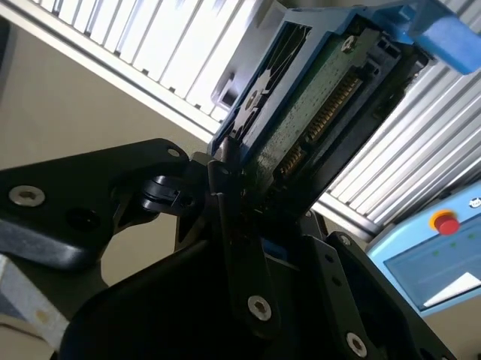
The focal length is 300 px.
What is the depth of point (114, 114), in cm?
129.2
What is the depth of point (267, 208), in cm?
11.6
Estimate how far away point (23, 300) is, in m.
0.062
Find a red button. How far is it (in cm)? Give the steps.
Position in the image: (446, 224)
Edge pixels: (439, 232), (454, 217)
Apparent span = sqrt((454 - 439)^2 + (232 - 217)^2) = 21 px
True span ≈ 2.9 cm
Distance = focal length * true span / apparent span = 300 * 2.9 / 21 = 41.4 cm
